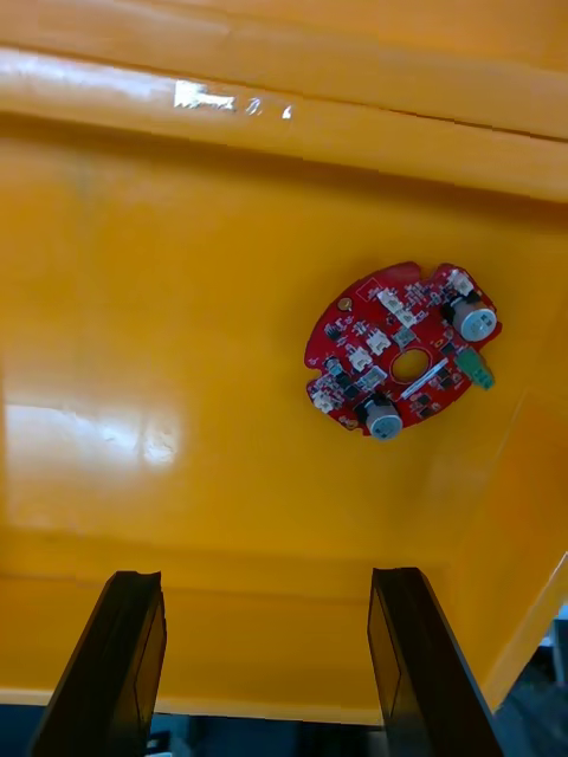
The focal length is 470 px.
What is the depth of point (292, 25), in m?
0.117
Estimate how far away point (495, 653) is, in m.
0.248
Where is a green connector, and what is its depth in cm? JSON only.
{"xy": [472, 363], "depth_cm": 21.8}
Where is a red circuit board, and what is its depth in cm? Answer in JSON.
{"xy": [343, 353], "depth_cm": 21.3}
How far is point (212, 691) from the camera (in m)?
0.257
